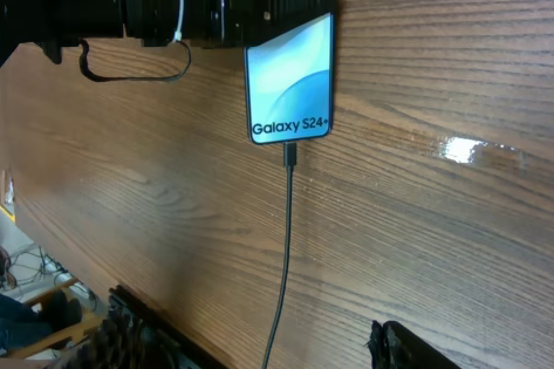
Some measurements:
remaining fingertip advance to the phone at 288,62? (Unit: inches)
The phone at 288,62: 10.2 in.
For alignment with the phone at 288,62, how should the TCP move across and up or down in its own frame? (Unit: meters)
To center the phone at 288,62 on the tool axis, the gripper moves 0.019 m to the right and 0.044 m up.
